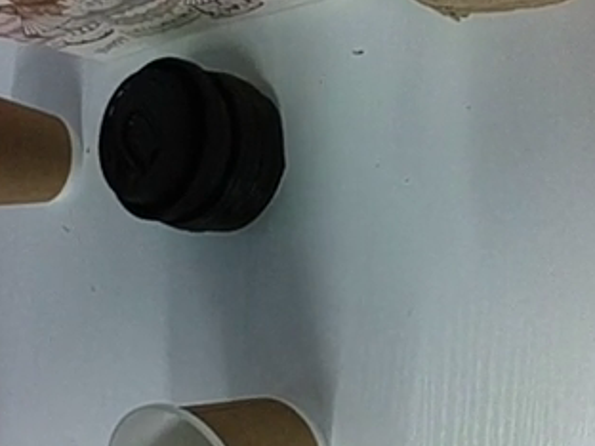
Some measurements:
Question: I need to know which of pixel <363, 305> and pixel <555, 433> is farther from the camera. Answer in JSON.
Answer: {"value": "pixel <363, 305>"}

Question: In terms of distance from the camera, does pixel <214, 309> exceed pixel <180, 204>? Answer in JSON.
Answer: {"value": true}

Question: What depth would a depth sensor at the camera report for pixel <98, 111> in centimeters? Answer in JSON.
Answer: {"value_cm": 45.2}

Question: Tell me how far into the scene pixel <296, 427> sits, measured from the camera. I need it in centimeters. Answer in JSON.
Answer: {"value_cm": 33.2}

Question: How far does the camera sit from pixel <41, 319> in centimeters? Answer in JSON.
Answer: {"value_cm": 48.6}

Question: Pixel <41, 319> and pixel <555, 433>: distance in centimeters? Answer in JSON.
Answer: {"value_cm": 38.2}

